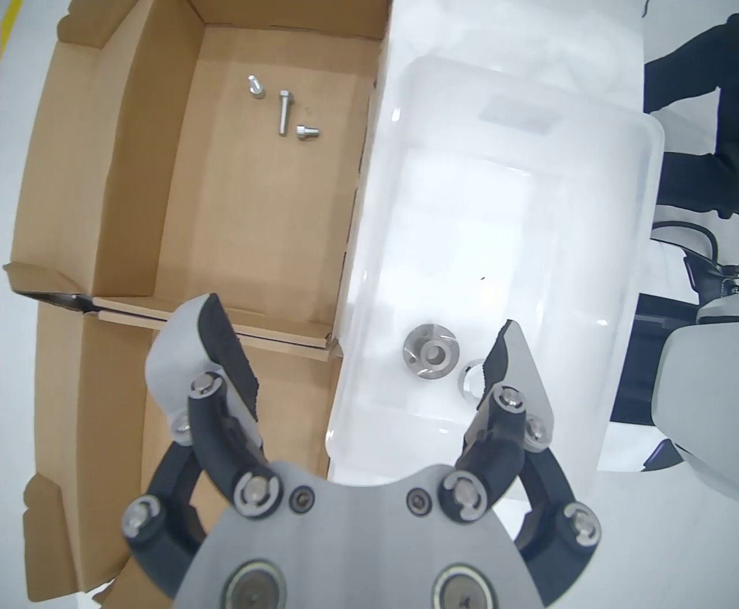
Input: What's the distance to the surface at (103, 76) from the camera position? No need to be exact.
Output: Roughly 0.29 m.
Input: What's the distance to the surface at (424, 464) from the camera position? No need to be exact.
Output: Roughly 0.29 m.
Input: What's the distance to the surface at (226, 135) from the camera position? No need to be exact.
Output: Roughly 0.28 m.
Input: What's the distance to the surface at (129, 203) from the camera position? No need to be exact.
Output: Roughly 0.25 m.
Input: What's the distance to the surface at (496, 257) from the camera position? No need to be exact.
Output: Roughly 0.28 m.
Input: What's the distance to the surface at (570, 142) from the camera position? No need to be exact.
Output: Roughly 0.23 m.
